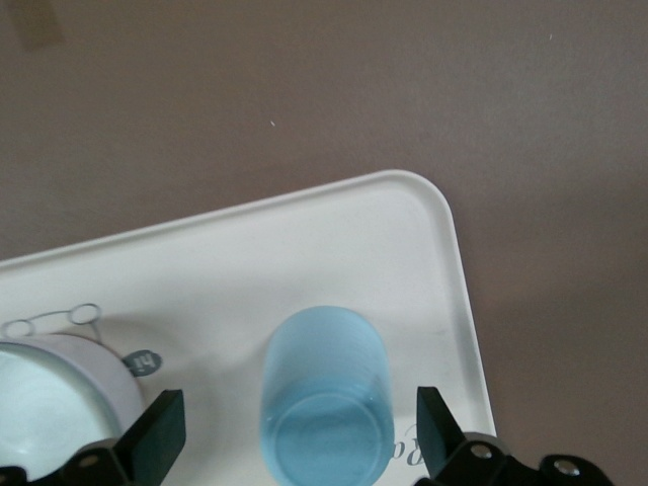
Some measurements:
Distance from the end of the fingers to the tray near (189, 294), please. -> approximately 10.6 centimetres
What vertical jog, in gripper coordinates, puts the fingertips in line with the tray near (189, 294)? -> up 2.8 centimetres
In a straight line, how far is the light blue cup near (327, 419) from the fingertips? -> approximately 2.0 centimetres
